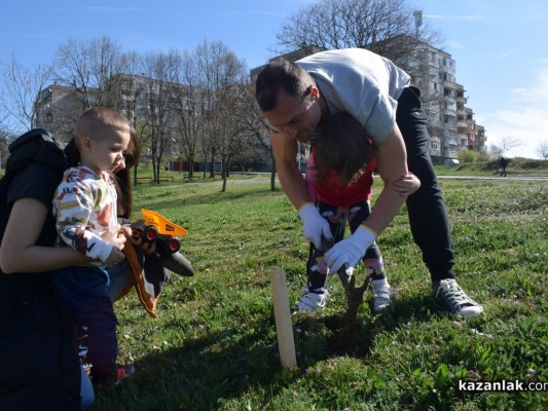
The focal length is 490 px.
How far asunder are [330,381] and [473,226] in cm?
403

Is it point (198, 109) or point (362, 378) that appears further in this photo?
point (198, 109)

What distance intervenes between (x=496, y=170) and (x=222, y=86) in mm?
26798

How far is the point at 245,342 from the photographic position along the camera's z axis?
300 cm

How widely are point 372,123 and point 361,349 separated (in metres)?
1.26

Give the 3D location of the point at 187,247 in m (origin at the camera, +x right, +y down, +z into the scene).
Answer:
(-1.45, 0.70, 8.11)

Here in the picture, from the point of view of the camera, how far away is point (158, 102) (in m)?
50.5

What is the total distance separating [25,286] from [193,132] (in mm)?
48995

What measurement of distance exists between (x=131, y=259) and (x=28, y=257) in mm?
611

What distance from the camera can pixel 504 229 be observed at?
5.34 m

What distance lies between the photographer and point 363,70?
9.18ft

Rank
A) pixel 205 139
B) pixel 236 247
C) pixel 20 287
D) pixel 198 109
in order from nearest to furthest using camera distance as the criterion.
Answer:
pixel 20 287 → pixel 236 247 → pixel 205 139 → pixel 198 109

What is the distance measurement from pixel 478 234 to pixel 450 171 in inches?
1739

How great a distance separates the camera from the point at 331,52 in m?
3.10

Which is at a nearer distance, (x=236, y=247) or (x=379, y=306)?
(x=379, y=306)

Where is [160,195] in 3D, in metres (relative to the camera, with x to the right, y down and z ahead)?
(-7.05, -0.61, 30.18)

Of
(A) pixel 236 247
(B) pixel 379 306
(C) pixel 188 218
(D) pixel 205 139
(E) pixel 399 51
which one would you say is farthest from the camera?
(D) pixel 205 139

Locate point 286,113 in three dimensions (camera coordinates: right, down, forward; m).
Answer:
(0.06, -0.48, 2.52)

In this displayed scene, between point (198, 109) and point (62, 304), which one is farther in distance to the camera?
point (198, 109)

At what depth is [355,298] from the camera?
284 cm

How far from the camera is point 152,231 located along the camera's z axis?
279 centimetres

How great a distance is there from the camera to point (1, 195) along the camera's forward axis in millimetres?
2295

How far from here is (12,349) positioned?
7.05ft
